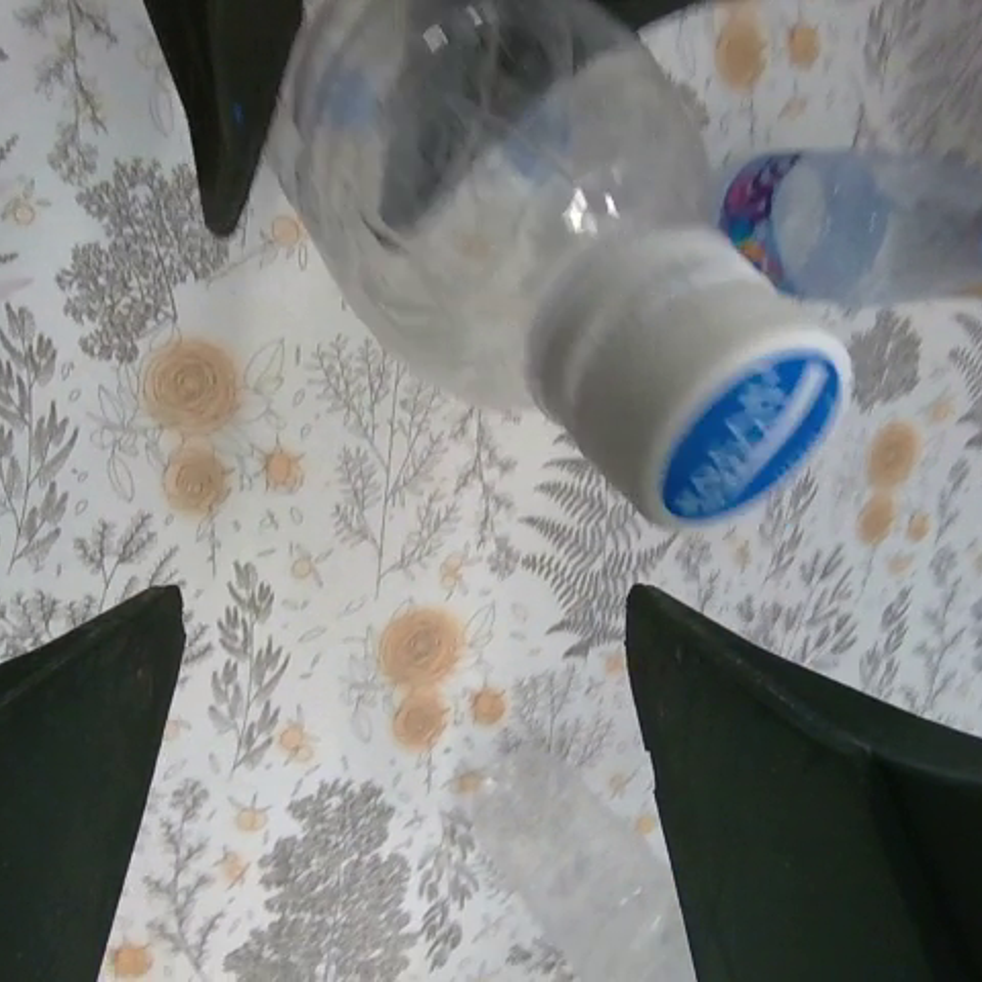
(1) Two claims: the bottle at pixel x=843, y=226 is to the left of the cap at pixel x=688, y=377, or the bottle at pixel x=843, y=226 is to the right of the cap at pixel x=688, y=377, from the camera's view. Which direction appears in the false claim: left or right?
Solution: left
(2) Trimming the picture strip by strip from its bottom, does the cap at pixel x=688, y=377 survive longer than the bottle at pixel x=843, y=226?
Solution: no
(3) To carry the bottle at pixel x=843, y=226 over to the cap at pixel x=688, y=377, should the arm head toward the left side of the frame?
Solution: yes
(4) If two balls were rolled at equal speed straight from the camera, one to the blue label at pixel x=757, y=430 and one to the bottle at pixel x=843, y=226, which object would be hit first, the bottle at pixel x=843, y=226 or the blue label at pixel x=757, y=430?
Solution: the blue label
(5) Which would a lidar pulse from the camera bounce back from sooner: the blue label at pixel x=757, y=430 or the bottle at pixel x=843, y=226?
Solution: the blue label
